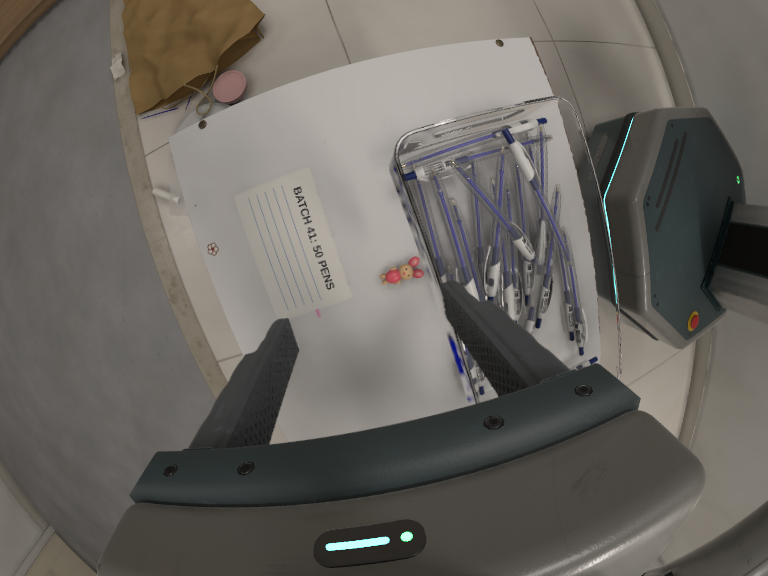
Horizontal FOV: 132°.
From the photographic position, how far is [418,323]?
1.062 ft

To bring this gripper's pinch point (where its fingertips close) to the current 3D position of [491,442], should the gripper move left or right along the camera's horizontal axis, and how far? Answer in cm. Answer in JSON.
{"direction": "right", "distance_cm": 3.2}

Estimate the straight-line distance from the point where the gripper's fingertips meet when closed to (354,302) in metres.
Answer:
0.11

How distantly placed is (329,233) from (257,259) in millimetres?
72

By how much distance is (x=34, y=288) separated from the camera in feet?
2.06

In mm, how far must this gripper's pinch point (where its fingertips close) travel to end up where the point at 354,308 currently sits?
109

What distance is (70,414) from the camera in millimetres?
730

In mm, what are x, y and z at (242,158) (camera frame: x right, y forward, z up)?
(-131, 274, 119)

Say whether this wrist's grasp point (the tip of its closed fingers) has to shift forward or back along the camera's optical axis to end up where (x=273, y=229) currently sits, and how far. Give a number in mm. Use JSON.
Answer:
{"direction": "forward", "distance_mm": 83}

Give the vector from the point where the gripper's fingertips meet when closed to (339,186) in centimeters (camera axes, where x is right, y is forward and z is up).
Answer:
(-3.0, 8.1, 11.0)

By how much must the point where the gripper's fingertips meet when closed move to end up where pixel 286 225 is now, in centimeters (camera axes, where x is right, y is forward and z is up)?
(-7.8, 8.4, 7.5)

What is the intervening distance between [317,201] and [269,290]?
9.4 centimetres

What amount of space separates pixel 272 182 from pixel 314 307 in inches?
4.83

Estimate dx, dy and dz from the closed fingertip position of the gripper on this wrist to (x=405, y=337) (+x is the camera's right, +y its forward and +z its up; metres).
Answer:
(0.031, 0.119, -0.030)

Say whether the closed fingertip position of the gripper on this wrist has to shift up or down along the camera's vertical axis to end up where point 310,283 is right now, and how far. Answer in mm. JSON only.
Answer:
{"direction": "up", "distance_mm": 23}

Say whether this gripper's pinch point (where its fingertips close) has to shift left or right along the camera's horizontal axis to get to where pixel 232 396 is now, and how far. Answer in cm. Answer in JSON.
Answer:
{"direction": "left", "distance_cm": 5.1}

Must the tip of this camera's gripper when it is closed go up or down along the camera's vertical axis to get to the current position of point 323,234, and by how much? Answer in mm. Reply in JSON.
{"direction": "up", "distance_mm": 67}

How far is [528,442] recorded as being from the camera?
2.31 inches

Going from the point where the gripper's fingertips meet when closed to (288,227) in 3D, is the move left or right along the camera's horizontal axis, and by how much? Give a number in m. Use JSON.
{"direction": "left", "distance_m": 0.077}

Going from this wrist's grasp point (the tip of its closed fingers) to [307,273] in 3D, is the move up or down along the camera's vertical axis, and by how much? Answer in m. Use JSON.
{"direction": "up", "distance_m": 0.032}
